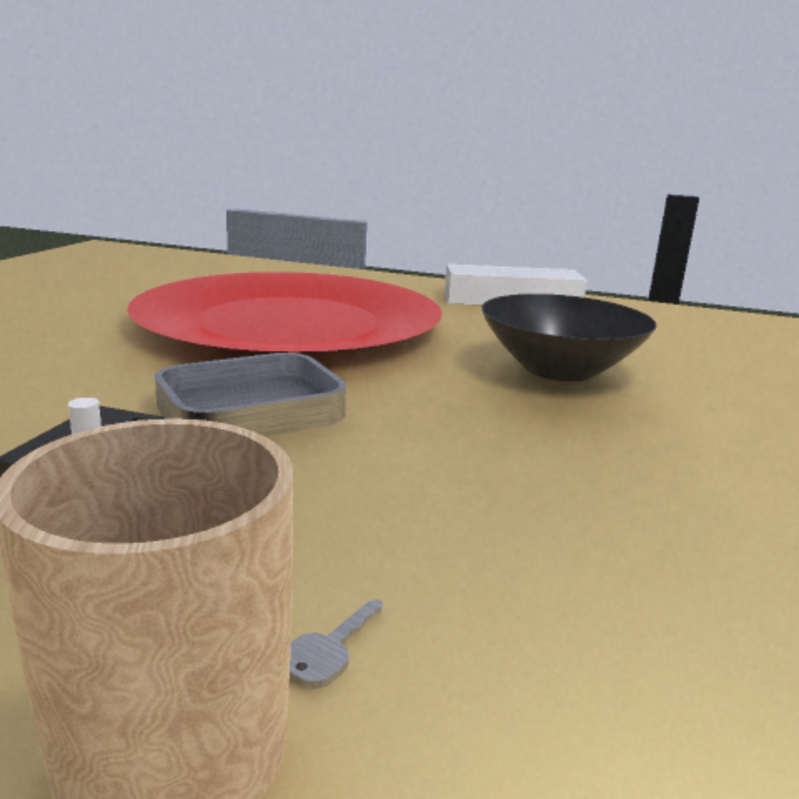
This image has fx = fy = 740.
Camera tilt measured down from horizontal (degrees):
21°
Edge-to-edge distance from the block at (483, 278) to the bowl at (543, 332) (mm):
125 millimeters
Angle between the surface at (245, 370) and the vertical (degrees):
0°
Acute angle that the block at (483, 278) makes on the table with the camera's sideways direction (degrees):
2°
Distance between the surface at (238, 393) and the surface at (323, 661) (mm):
249 millimeters
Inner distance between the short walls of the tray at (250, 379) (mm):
94 millimeters
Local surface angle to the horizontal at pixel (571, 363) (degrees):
47°
